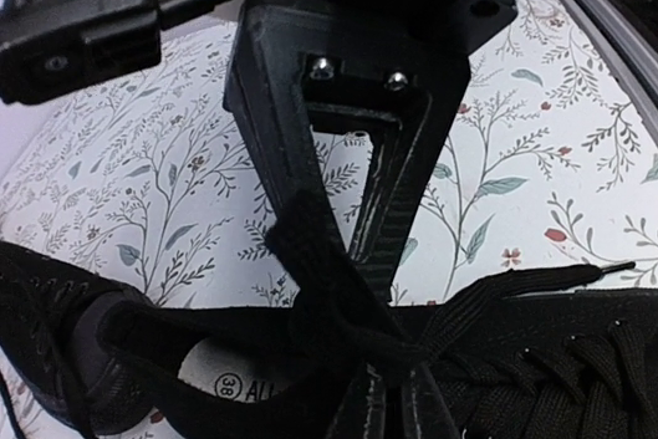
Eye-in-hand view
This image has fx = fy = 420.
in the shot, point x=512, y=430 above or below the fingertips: below
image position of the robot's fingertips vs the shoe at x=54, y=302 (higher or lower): lower
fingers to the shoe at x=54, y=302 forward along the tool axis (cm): 5.6
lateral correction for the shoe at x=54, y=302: left
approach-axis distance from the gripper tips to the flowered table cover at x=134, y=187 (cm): 20.4
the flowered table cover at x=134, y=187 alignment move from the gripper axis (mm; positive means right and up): (-214, -65)
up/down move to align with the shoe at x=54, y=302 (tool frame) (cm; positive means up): -5.4
